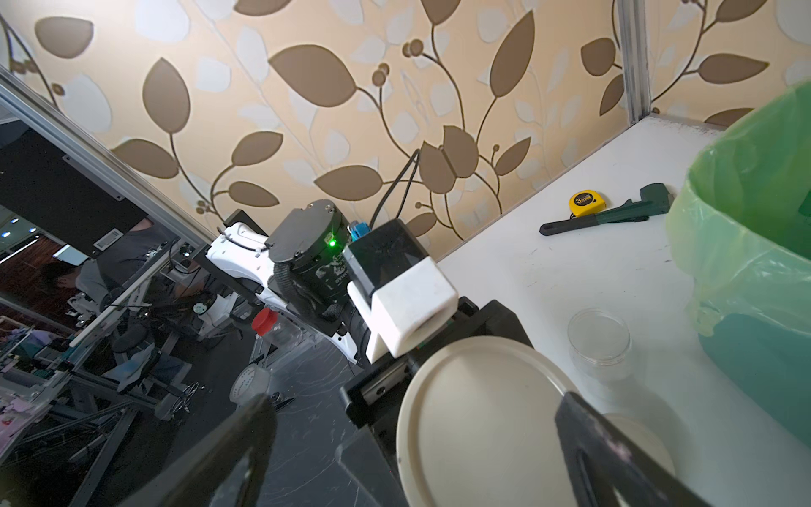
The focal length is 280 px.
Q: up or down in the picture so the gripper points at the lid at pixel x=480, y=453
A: down
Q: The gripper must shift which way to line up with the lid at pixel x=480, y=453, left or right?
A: right
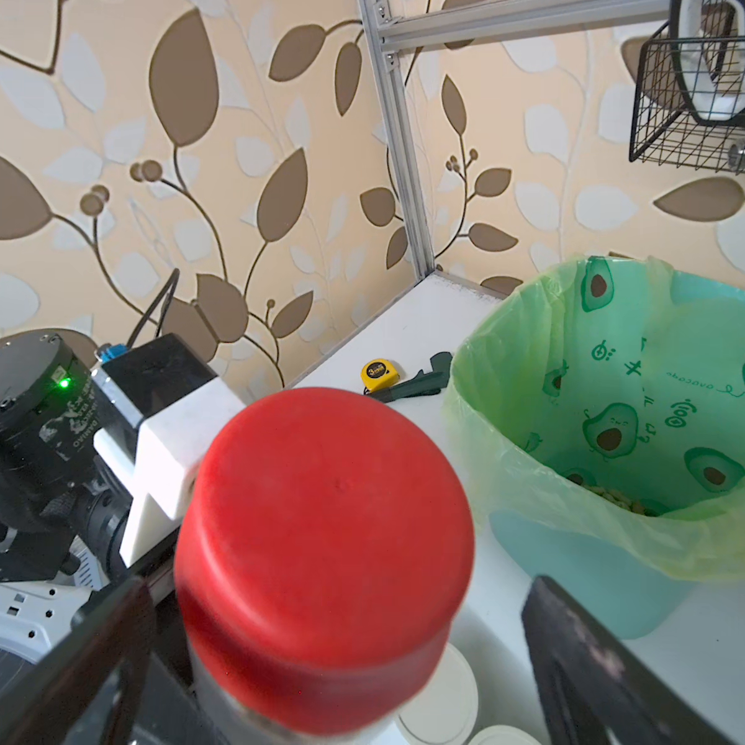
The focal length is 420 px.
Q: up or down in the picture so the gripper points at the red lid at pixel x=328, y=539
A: up
